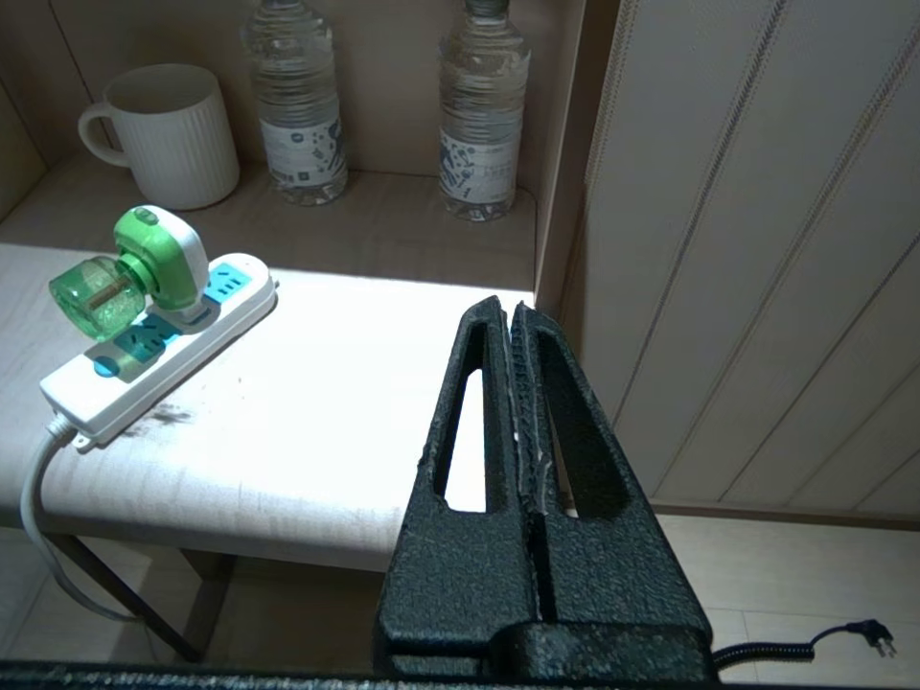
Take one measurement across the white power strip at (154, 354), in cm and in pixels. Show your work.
True size ≈ 17.5 cm
Opposite edges: (65, 417), (269, 275)
Size in pixels = √((269 - 65)² + (417 - 275)²) = 249 px
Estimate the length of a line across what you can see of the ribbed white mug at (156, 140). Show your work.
True size ≈ 13.1 cm
Opposite edges: (96, 155), (228, 123)
Size in pixels = √((228 - 96)² + (155 - 123)²) = 136 px
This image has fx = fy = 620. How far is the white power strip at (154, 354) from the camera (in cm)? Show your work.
Distance from the camera = focal length × true size / size in pixels = 620 × 17.5 / 249 = 43.6 cm
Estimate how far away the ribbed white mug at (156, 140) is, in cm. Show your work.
Distance from the camera = focal length × true size / size in pixels = 620 × 13.1 / 136 = 59.7 cm
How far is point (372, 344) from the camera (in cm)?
48.5
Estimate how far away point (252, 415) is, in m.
0.44
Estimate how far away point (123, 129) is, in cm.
53.9
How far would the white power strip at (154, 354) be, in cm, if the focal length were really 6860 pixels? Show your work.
Distance from the camera = focal length × true size / size in pixels = 6860 × 17.5 / 249 = 482.1 cm
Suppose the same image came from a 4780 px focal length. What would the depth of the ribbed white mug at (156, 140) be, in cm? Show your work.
Distance from the camera = focal length × true size / size in pixels = 4780 × 13.1 / 136 = 460.4 cm
